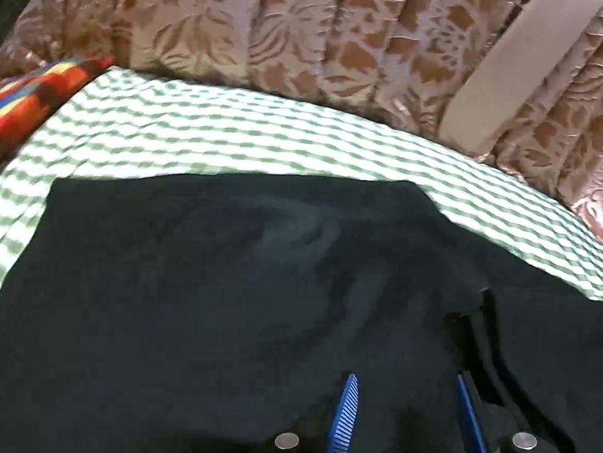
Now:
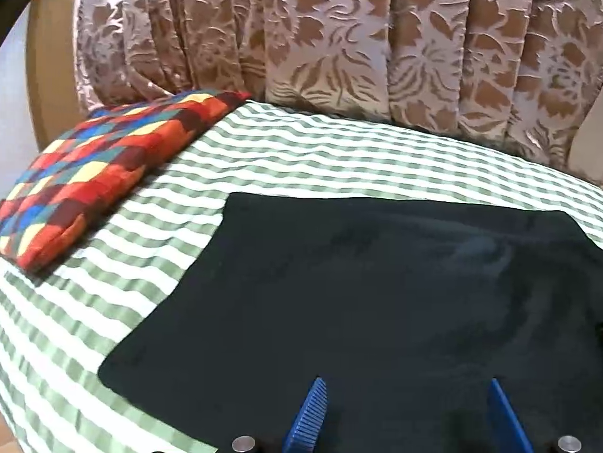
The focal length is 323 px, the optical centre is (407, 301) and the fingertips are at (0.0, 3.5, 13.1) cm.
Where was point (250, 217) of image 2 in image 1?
[66, 205]
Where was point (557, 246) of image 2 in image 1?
[401, 222]
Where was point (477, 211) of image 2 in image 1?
[308, 183]
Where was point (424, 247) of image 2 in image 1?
[233, 230]
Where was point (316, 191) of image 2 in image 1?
[142, 168]
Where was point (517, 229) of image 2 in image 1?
[353, 203]
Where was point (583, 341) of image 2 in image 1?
[429, 339]
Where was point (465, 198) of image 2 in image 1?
[303, 168]
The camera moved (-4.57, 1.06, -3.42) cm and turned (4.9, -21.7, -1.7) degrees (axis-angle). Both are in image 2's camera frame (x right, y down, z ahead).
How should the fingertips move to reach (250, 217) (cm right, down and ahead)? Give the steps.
Match in image 1: (66, 205)
Lens distortion: too large to triangulate
Depth by eye ≈ 24.0 cm
Right of the camera ≈ -13.1 cm
Down from the camera ≈ -7.0 cm
Offset = (right, down, depth) - fingertips = (-13.1, -7.0, 24.0) - (0.0, 3.5, 13.1) = (-13.1, -10.5, 10.9) cm
Between the fingers? no
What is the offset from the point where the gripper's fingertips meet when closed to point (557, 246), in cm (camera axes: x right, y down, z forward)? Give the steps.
Match in image 1: (401, 222)
Lens distortion: too large to triangulate
Depth by eye ≈ 24.7 cm
Right of the camera ≈ 12.6 cm
Down from the camera ≈ -4.7 cm
Offset = (right, down, depth) - fingertips = (12.6, -4.7, 24.7) - (0.0, 3.5, 13.1) = (12.6, -8.2, 11.6) cm
Between the fingers? no
